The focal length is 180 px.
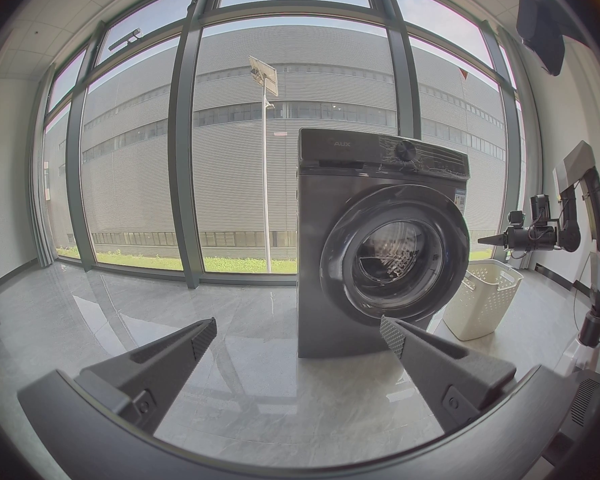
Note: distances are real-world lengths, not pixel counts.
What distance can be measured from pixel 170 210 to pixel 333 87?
1.374 meters

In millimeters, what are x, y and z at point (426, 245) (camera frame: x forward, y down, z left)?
(513, 22, -423)

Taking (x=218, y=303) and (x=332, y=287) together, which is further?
(x=218, y=303)

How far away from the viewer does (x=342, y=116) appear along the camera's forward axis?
920mm

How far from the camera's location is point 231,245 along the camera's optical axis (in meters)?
1.171

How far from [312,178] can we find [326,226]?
0.132 metres

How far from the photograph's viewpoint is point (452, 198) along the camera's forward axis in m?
0.454

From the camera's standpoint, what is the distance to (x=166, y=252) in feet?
3.819

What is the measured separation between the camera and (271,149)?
0.979 m

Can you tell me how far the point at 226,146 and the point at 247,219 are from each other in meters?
0.491

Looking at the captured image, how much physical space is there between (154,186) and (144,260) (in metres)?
0.669

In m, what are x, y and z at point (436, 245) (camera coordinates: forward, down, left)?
(0.511, 0.022, -0.465)

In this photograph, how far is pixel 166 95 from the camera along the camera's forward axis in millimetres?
774

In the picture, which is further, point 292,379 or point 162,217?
point 162,217

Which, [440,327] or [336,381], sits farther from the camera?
[440,327]

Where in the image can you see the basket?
(484, 298)

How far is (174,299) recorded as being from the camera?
3.186 ft

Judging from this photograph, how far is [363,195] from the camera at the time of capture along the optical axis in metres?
0.445
